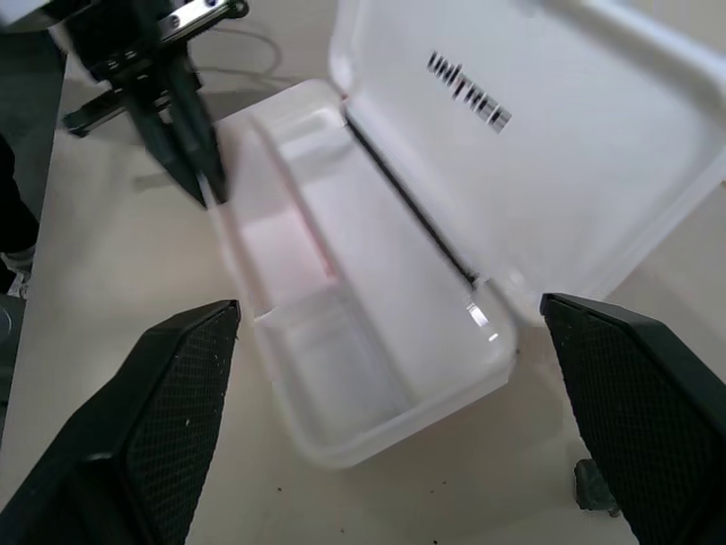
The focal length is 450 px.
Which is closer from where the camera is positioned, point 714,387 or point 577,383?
point 714,387

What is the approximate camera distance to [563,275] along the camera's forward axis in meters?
0.148

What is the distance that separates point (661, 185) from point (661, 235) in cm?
1.4

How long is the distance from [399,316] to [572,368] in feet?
0.357

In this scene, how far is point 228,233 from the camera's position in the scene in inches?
9.08

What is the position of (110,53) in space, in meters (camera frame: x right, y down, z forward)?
(-0.116, -0.103, 0.208)

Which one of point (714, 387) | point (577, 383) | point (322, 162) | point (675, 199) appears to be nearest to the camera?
point (714, 387)

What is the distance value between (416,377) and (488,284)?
0.046m

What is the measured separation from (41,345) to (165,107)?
13.2cm

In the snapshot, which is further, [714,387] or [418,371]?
[418,371]

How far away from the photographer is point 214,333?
0.286 feet

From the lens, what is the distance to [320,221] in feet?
0.757

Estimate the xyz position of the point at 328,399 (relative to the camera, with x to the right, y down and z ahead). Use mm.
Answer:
(-11, 51, 180)

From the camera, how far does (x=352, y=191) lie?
0.772 feet

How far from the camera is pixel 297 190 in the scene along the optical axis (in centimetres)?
24.2

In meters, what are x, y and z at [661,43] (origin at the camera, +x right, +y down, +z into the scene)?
(0.080, -0.060, 0.115)

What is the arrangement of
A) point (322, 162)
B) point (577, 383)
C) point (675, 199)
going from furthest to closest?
point (322, 162) → point (675, 199) → point (577, 383)

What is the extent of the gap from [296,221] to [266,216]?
17 millimetres

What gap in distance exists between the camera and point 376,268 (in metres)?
0.210

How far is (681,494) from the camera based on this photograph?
6.0 cm

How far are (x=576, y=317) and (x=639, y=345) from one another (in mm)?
19

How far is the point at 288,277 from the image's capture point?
21.9 cm

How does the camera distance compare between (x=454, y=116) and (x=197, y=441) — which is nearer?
(x=197, y=441)
